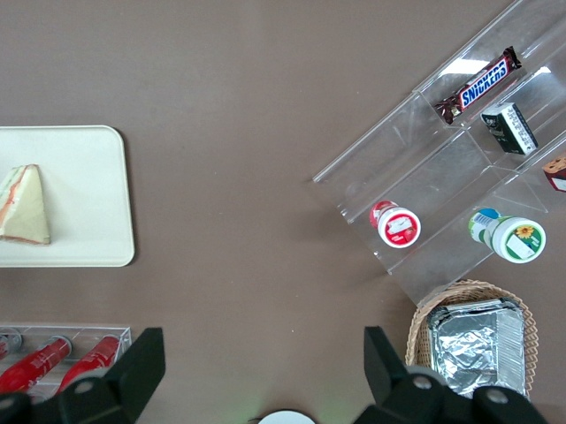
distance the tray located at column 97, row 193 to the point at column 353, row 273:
48 cm
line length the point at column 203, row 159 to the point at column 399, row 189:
34 cm
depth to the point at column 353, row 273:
65 cm
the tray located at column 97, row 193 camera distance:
63 cm
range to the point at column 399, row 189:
61 cm
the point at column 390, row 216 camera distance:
42 cm
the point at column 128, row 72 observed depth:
59 cm
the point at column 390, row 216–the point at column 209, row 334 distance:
45 cm
